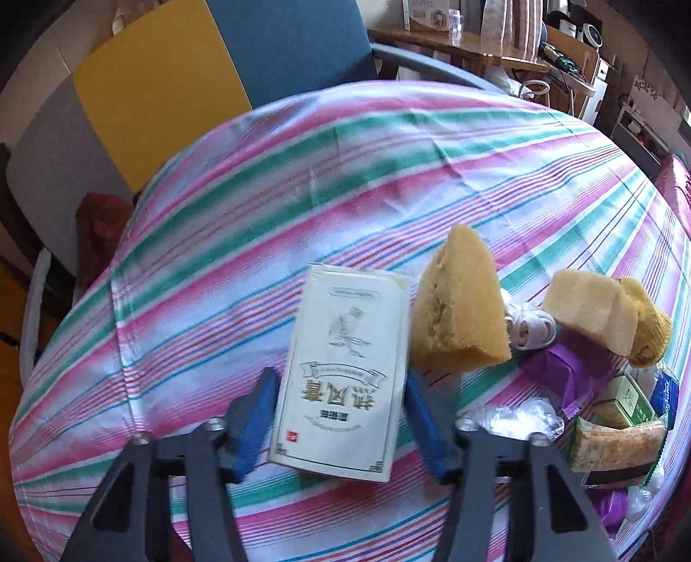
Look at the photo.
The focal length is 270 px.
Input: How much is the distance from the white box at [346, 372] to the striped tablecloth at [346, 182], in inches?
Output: ~6.1 in
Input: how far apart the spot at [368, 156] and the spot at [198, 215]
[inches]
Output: ~6.0 in
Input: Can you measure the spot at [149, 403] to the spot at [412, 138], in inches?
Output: ~12.7 in
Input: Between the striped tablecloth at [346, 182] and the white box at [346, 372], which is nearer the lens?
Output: The white box
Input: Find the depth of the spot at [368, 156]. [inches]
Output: ~7.7 in
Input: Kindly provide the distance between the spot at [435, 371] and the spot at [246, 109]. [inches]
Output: ~27.2 in
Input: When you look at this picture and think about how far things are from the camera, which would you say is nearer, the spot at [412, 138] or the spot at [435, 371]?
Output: The spot at [435, 371]
